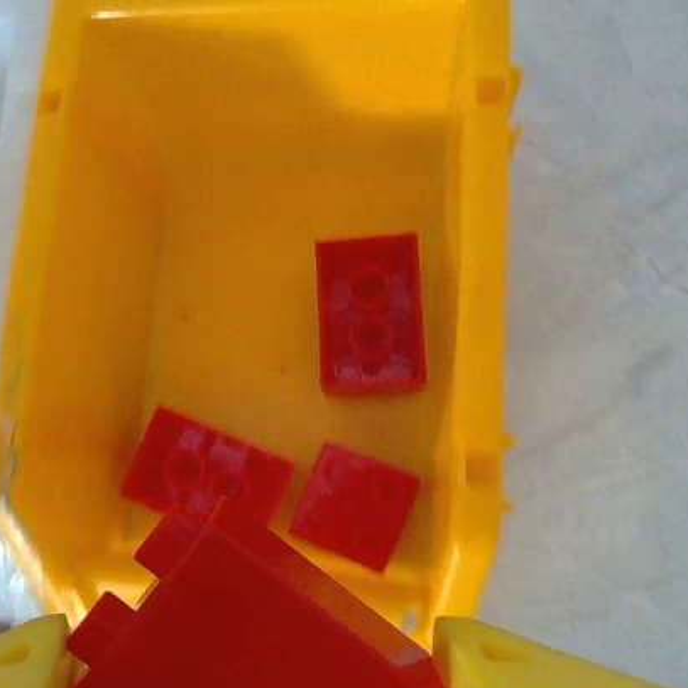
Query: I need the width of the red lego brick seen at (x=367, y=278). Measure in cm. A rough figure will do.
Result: Roughly 3 centimetres
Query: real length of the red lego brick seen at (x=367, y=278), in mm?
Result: Roughly 49 millimetres
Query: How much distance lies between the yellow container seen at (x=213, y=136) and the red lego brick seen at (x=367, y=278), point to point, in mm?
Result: Roughly 76 millimetres
